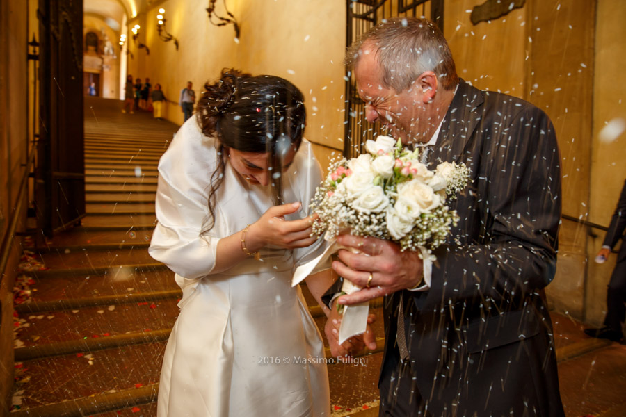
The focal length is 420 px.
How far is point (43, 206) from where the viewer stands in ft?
13.5

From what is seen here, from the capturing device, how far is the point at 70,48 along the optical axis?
4.37 metres

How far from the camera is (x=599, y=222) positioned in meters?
2.42

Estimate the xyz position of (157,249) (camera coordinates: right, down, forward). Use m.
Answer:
(-0.48, 0.13, 1.28)

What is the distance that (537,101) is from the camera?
9.23 ft

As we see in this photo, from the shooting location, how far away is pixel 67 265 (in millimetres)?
3246

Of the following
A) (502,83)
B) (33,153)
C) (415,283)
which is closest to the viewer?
(415,283)

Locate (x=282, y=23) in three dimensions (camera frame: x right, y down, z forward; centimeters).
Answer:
(-15, -91, 205)

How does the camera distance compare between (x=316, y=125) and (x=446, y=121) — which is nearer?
(x=446, y=121)

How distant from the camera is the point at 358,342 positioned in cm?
123

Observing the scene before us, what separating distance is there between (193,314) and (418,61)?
101 centimetres

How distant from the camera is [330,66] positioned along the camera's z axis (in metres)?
1.98

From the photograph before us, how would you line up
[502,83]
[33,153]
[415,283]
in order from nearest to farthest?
1. [415,283]
2. [502,83]
3. [33,153]

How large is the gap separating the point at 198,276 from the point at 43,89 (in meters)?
3.82

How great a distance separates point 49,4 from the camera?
4086mm

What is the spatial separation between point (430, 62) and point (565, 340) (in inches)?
108

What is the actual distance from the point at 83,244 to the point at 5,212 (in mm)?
559

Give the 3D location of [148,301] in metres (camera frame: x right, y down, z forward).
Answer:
(-1.11, 0.63, 2.81)

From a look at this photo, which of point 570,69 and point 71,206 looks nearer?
point 570,69

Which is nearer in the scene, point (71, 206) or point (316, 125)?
point (316, 125)

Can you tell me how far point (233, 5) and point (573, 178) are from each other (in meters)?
2.15

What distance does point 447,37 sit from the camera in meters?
2.89

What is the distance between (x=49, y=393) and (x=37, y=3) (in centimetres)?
378
